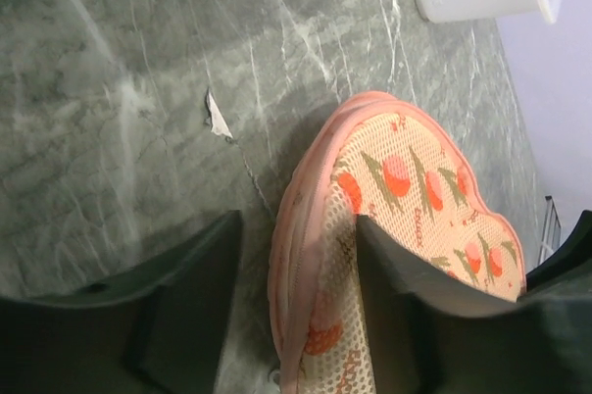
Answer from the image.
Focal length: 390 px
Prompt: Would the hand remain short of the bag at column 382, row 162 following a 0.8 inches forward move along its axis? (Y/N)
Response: Y

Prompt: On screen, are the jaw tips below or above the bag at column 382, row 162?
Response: below

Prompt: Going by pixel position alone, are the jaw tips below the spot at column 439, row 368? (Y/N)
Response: N

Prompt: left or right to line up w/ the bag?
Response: right

